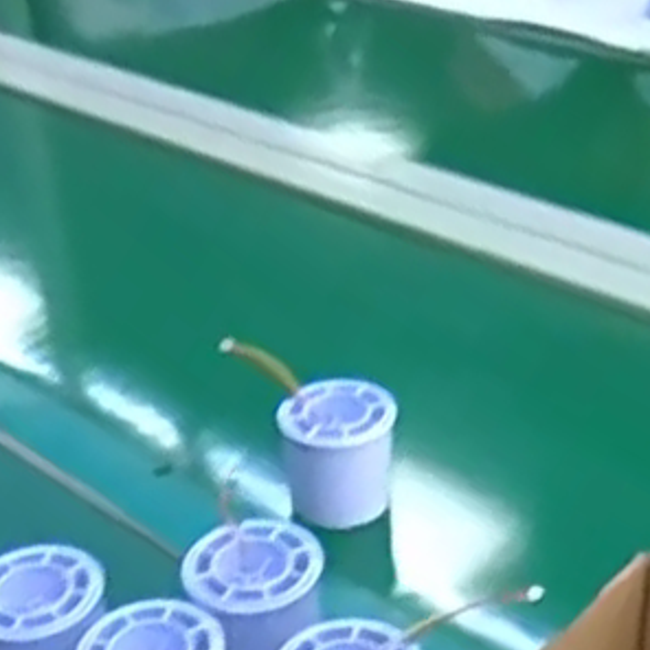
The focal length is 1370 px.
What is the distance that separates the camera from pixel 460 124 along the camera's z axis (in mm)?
1626

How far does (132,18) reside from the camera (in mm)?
1674

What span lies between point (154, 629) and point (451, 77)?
1.139 metres

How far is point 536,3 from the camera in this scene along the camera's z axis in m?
1.376

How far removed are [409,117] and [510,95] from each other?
0.122m

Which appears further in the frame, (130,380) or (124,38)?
(130,380)

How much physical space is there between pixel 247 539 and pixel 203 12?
1.124 meters

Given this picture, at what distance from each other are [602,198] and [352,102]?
1.183 ft

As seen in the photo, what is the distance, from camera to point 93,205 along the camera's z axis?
6.930 feet

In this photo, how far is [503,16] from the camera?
4.552 feet

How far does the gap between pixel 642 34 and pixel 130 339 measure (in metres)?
1.122

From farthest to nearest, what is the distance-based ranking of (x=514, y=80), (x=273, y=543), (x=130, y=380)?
(x=130, y=380) → (x=514, y=80) → (x=273, y=543)

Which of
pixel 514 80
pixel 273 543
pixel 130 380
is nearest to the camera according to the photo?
pixel 273 543

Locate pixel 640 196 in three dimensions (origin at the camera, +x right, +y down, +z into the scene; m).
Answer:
(0.396, -0.160, 1.768)

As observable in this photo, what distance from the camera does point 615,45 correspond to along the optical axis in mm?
1226

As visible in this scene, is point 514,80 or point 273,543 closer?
point 273,543

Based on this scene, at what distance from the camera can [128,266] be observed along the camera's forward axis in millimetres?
2097

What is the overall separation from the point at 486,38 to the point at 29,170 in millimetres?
939

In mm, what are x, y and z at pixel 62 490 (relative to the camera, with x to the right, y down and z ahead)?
(-135, 85, 694)

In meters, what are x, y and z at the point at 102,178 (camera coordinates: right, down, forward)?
(-0.334, -0.217, 2.064)

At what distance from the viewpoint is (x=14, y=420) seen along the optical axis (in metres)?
0.748

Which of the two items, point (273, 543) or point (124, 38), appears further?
point (124, 38)

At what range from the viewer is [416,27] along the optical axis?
1530mm
